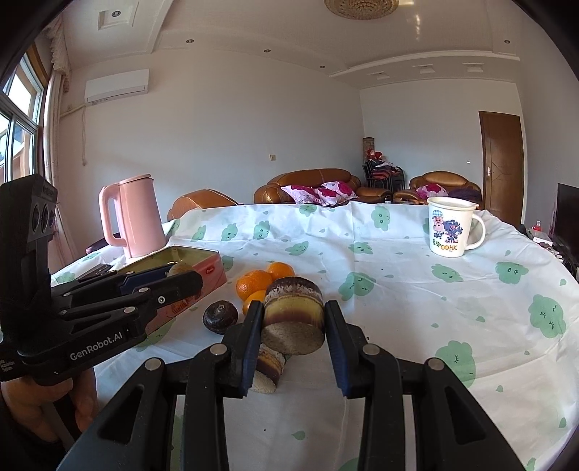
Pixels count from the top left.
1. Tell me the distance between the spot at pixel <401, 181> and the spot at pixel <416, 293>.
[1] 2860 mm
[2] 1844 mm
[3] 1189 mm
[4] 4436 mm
4
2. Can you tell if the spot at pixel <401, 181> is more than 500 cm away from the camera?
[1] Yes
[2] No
2
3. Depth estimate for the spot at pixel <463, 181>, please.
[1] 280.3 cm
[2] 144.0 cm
1
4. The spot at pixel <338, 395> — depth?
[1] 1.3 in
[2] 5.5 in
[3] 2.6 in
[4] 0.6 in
2
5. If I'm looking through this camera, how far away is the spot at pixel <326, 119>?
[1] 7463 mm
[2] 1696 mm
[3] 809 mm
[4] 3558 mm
4
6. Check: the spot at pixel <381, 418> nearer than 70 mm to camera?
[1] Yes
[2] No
1
